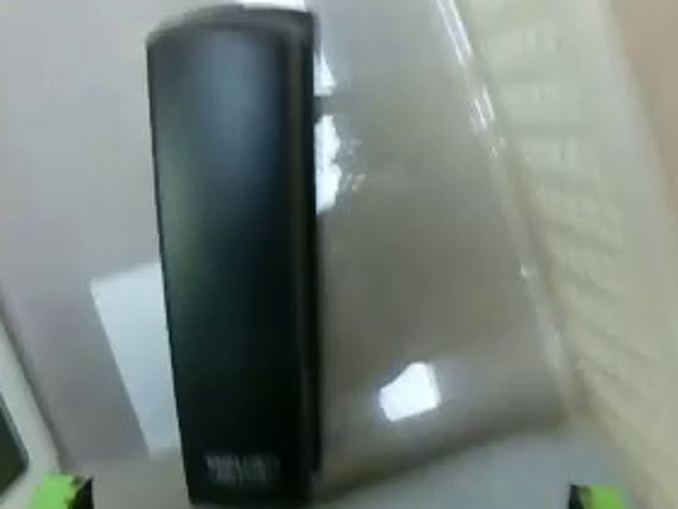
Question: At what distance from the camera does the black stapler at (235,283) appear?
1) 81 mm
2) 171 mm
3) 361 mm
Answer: 2

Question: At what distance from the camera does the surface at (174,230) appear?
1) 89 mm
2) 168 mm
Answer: 2

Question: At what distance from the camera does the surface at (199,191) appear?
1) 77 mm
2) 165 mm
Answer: 2

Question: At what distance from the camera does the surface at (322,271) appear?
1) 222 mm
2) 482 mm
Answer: 1

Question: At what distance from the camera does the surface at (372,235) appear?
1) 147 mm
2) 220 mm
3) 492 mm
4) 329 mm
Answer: 2

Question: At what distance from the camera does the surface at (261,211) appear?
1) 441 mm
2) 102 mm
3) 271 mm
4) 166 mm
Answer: 4

